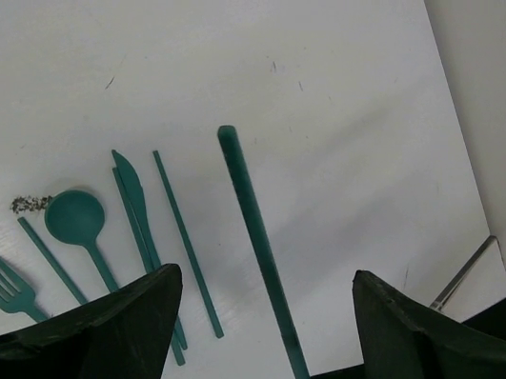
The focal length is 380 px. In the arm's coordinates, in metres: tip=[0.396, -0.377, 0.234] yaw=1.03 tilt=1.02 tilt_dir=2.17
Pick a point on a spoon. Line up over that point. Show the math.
Spoon: at (73, 213)
Spot straight below the gripper: (134, 250)
Offset right in the image ≈ -0.049 m
Offset up in the image ≈ 0.029 m
Image right, in the arm's axes = (cos(yaw), sin(yaw)) = (cos(1.03), sin(1.03)) = (0.515, 0.857)
Image up, in the arm's axes = (-sin(yaw), cos(yaw)) = (-0.857, 0.515)
Move = offset right · image right + offset up · image up = -0.049 · (0.515, 0.857) + 0.029 · (-0.857, 0.515) = (-0.050, -0.027) m
New position = tip + move = (0.396, -0.377) + (-0.050, -0.027) = (0.346, -0.404) m
Length of the move = √((-0.050)² + (-0.027)²) = 0.057 m
Lined up before the move (within 0.02 m)? 0.057 ≥ 0.02, so no
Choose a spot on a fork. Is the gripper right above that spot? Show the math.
Fork: at (11, 294)
Spot straight below the gripper: (134, 250)
Offset right in the image ≈ -0.088 m
Offset up in the image ≈ -0.031 m
Image right, in the arm's axes = (cos(yaw), sin(yaw)) = (cos(1.03), sin(1.03)) = (0.515, 0.857)
Image up, in the arm's axes = (-sin(yaw), cos(yaw)) = (-0.857, 0.515)
Move = offset right · image right + offset up · image up = -0.088 · (0.515, 0.857) + (-0.031) · (-0.857, 0.515) = (-0.019, -0.091) m
New position = tip + move = (0.396, -0.377) + (-0.019, -0.091) = (0.377, -0.468) m
Length of the move = √((-0.019)² + (-0.091)²) = 0.093 m
Lined up (within 0.02 m)? 0.093 ≥ 0.02, so no
